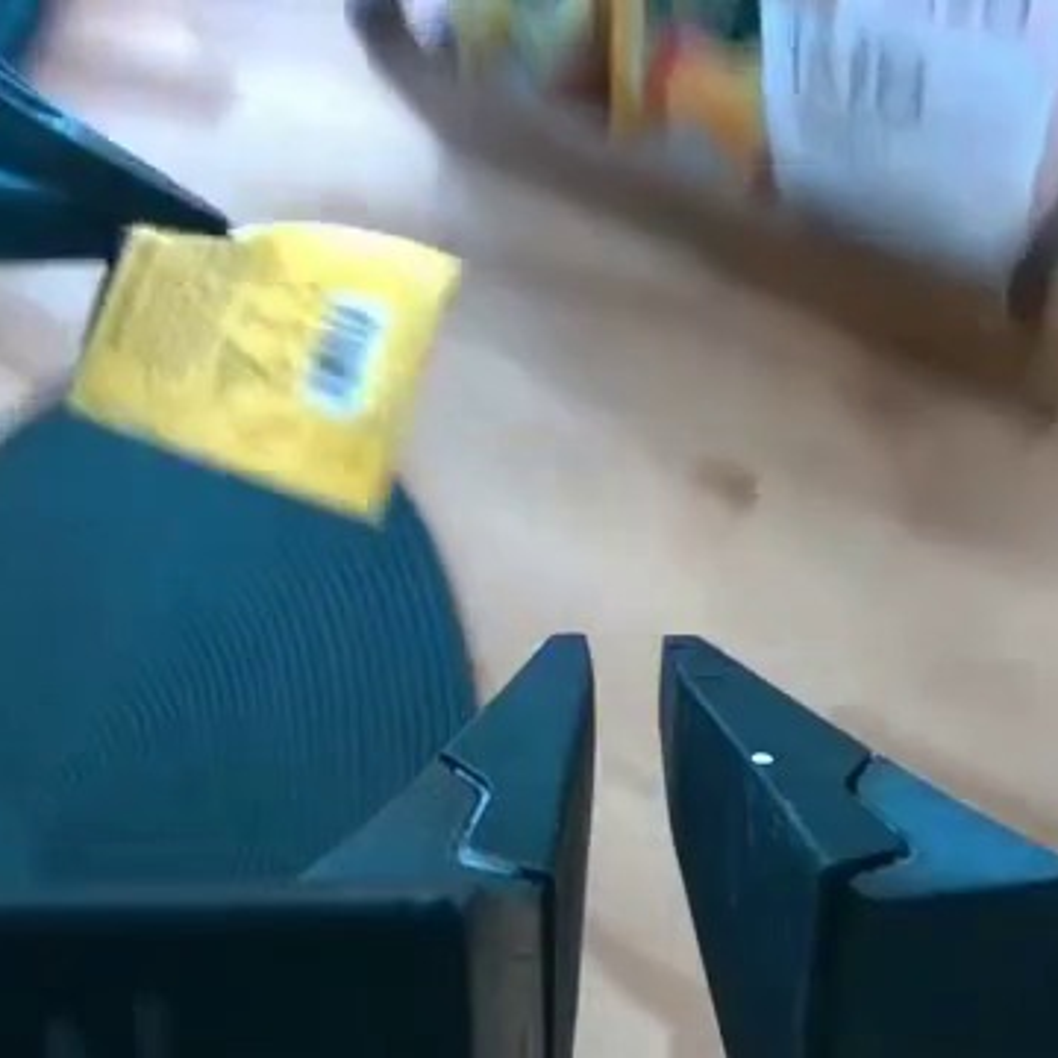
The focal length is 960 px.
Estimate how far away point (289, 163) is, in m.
0.396
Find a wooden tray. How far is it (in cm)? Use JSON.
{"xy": [962, 318], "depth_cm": 24.4}
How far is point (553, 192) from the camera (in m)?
0.322
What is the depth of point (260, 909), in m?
0.033
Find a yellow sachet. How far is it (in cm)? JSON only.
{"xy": [265, 327], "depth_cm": 19.2}
